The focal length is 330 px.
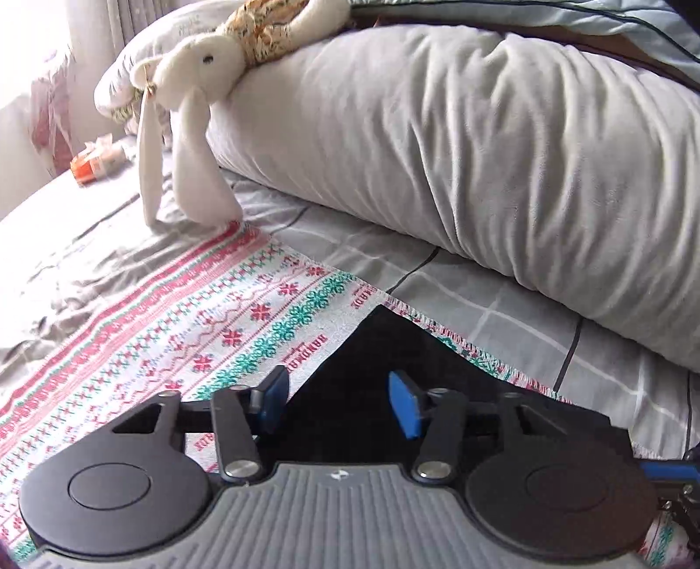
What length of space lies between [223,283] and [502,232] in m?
0.20

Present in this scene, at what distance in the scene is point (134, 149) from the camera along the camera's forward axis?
62.0cm

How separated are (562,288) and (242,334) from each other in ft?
0.67

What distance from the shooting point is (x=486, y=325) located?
0.19 metres

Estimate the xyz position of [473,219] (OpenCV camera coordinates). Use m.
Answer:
(0.079, -0.047, 0.176)

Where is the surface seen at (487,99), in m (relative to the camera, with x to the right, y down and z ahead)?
(0.078, -0.106, 0.135)

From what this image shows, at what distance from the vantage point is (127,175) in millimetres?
490

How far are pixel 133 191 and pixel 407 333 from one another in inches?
18.58

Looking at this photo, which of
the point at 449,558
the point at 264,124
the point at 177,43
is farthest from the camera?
the point at 177,43

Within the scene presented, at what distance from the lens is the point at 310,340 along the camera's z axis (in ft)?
0.66

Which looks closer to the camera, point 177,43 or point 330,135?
point 330,135

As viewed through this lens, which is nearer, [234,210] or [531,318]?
[531,318]

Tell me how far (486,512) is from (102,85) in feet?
3.62

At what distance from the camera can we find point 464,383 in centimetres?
16.4

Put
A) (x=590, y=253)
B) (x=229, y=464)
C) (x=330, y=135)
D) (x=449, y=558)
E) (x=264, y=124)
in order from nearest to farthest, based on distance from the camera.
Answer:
(x=449, y=558) < (x=229, y=464) < (x=590, y=253) < (x=330, y=135) < (x=264, y=124)

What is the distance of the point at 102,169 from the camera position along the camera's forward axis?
0.52 m

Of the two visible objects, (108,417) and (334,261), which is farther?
(334,261)

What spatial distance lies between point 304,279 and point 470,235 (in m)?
0.12

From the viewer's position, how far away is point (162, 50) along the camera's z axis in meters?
0.32

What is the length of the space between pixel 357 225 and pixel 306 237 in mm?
46

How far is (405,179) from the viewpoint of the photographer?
0.19m

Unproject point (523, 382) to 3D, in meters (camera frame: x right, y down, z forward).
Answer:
(0.107, 0.048, 0.162)

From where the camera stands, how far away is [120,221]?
353 mm
